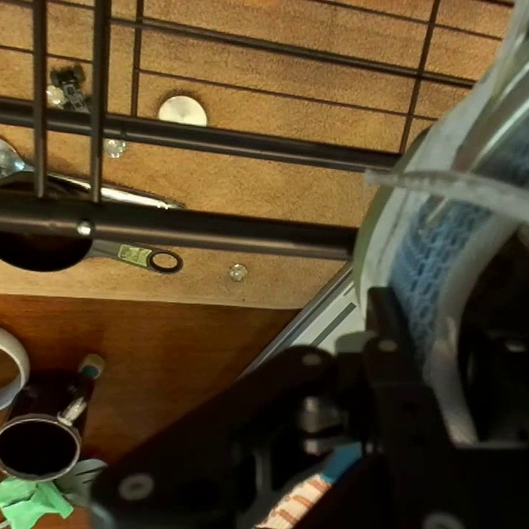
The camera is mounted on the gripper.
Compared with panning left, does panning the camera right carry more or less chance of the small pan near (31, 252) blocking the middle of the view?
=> Less
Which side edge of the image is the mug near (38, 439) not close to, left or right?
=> Right
